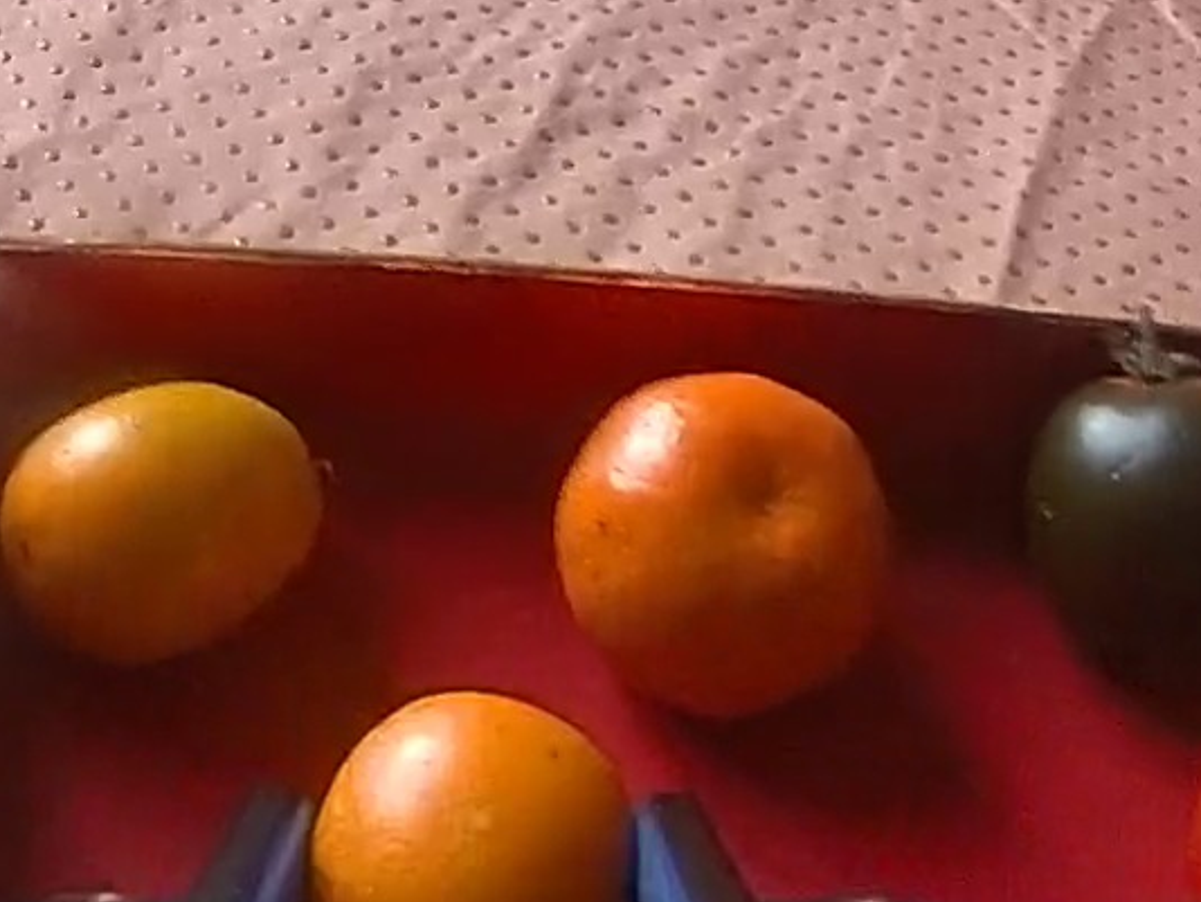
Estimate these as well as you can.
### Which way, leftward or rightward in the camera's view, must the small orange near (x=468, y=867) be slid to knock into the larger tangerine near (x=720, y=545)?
rightward

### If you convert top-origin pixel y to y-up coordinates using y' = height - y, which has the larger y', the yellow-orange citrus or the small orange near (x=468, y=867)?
the yellow-orange citrus

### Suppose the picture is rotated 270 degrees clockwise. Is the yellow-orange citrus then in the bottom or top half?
bottom

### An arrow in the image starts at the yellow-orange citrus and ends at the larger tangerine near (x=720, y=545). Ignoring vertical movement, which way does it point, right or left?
right

